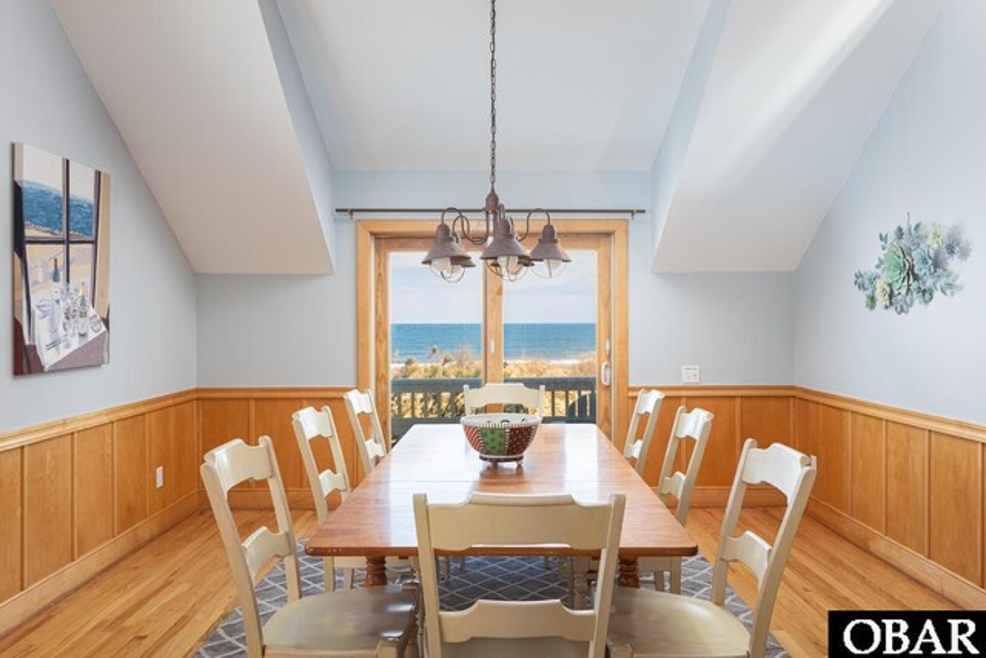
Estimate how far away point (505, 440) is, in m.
2.730
